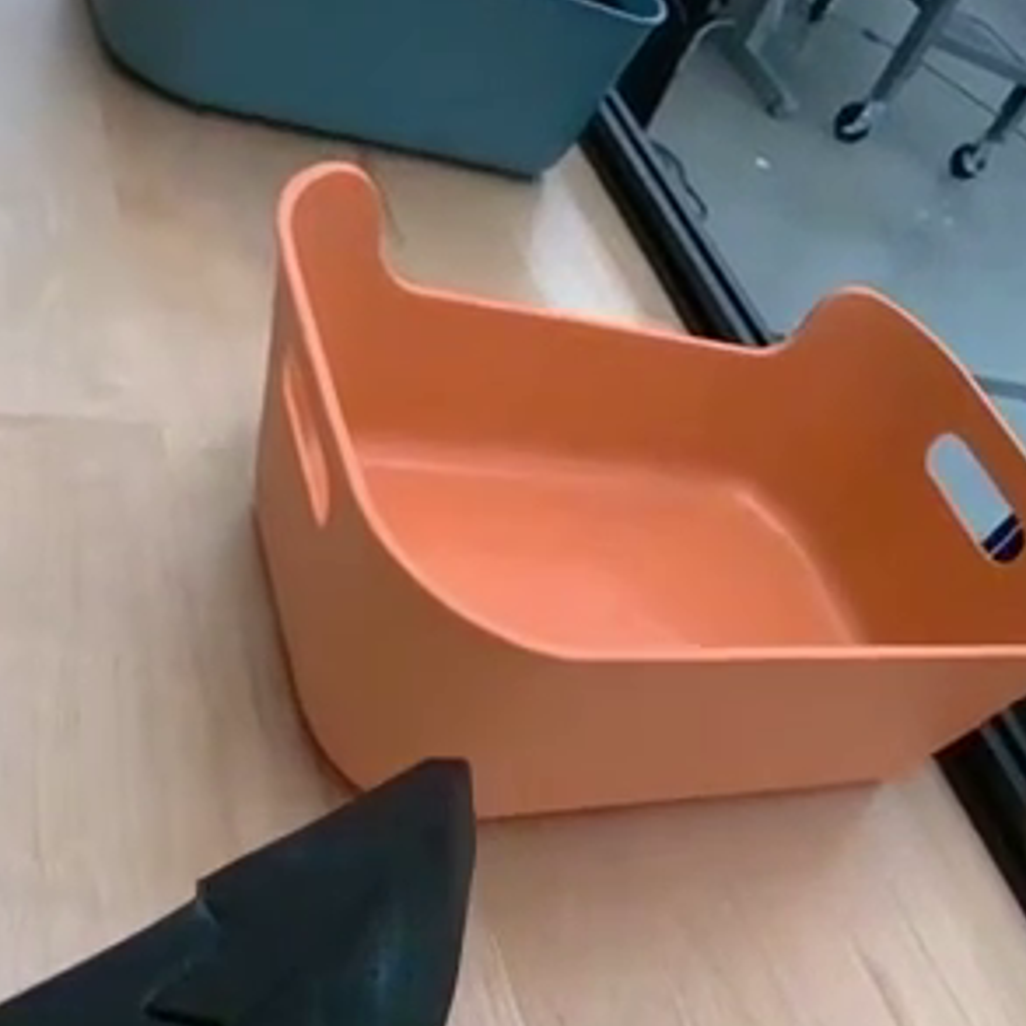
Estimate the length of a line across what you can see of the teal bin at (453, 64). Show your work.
Physical size ~ 17.1 cm
Edges: (134, 73), (618, 73)
Size in pixels = 618 - 134 = 484 px
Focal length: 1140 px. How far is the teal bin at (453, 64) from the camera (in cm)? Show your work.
Distance from the camera = focal length * physical size / size in pixels = 1140 * 17.1 / 484 = 40.3 cm
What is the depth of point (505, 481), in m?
0.33
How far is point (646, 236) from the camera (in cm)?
47.4
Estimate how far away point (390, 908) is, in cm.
8.0
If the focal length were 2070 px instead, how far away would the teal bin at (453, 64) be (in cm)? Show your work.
Distance from the camera = focal length * physical size / size in pixels = 2070 * 17.1 / 484 = 73.1 cm
